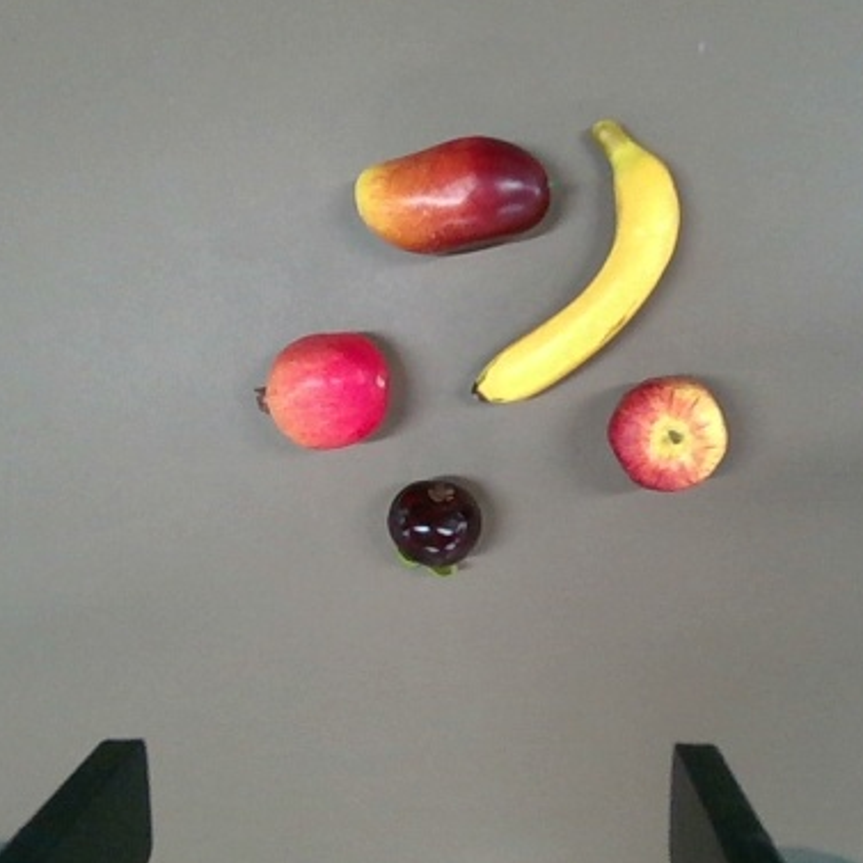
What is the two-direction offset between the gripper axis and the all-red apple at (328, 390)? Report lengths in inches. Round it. 3 left / 3 up
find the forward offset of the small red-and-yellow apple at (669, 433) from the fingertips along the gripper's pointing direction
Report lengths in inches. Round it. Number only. 15
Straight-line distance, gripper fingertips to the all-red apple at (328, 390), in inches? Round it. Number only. 16
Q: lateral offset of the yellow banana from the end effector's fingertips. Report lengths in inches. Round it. 4 right
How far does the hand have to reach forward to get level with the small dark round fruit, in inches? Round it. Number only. 16
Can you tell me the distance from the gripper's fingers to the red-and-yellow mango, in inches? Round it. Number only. 17
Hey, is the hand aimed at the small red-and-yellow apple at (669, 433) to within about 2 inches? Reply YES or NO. NO
